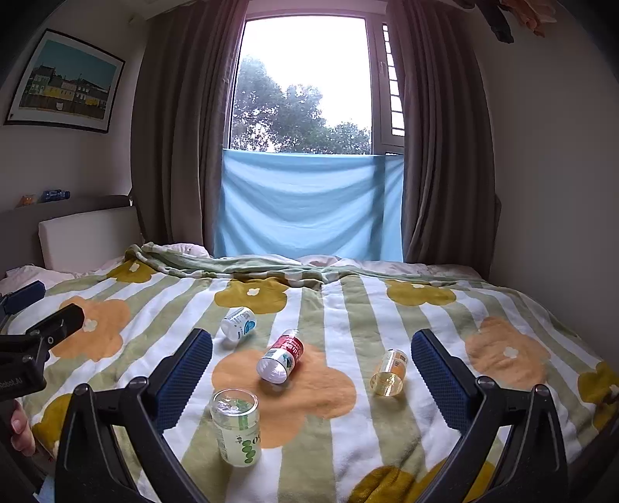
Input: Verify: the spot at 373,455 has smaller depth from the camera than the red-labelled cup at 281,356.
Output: Yes
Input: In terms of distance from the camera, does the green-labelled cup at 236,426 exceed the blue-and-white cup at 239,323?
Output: No
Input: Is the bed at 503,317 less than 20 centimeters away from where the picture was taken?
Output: No
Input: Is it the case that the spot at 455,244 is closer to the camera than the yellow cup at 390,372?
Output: No
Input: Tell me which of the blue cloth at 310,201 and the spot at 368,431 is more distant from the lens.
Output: blue cloth at 310,201
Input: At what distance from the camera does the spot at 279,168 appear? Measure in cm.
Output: 123.8
